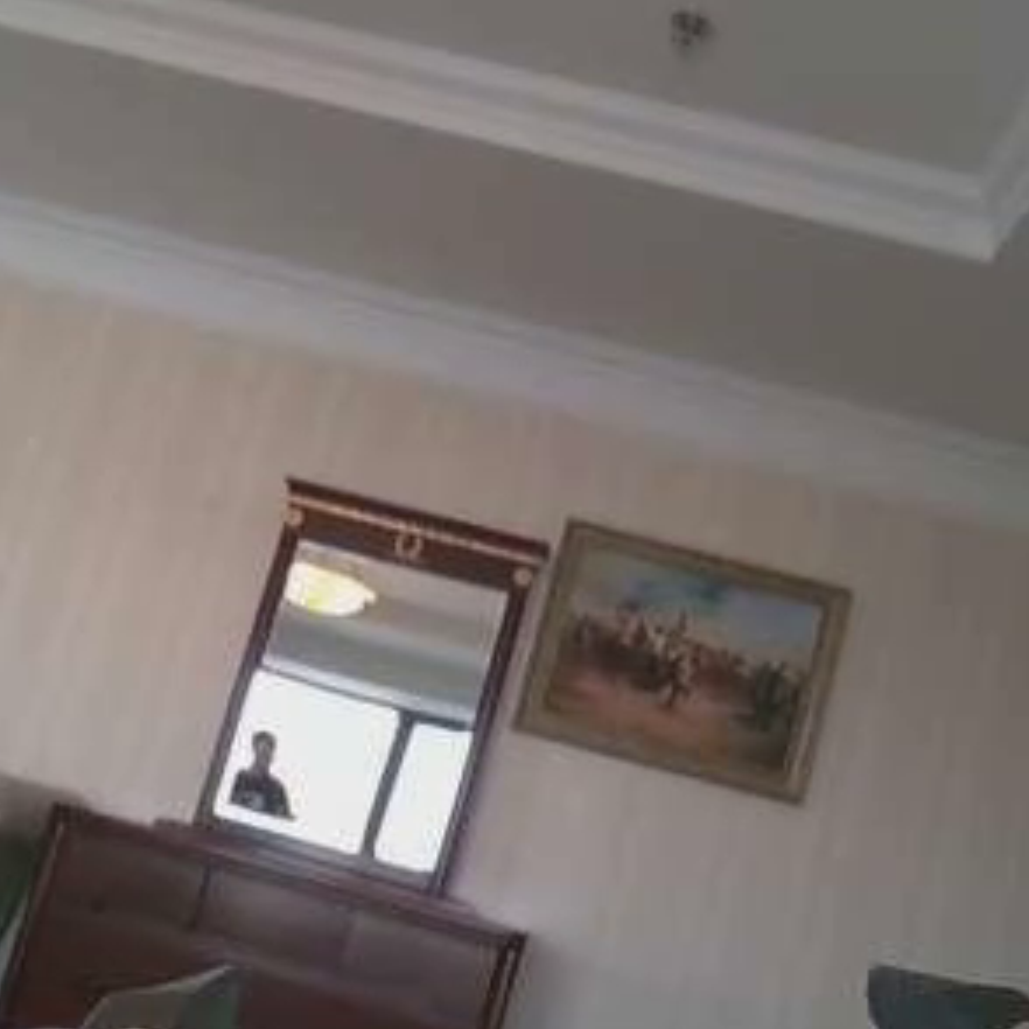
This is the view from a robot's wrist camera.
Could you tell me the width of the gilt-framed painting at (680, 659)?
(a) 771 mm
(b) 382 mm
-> a
